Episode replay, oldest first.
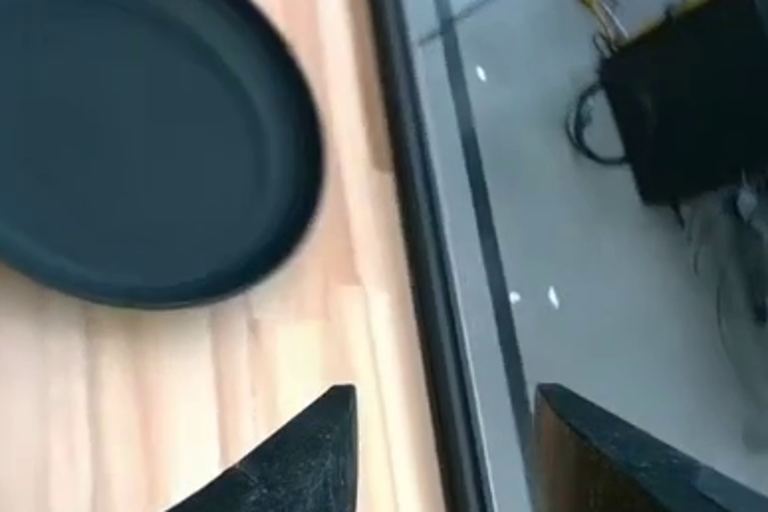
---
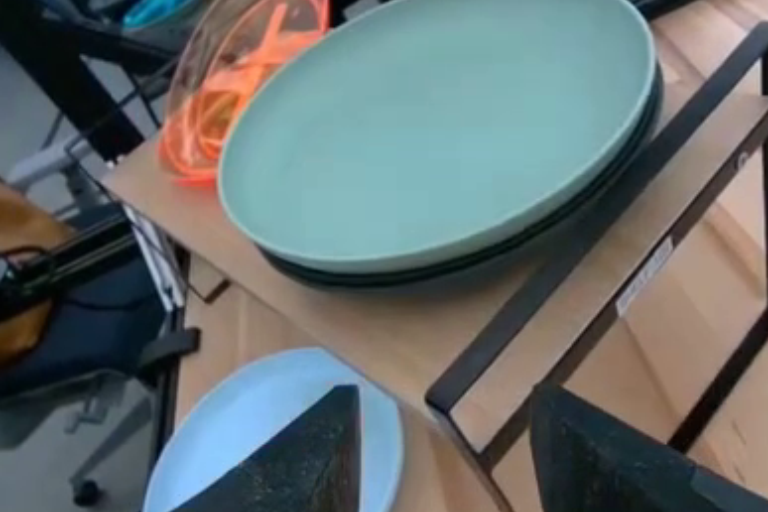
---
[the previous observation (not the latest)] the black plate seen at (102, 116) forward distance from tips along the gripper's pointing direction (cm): 21.2
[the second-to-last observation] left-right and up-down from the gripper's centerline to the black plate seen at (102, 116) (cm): left 14.6, up 3.0
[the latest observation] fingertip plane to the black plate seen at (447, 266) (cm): 11.9
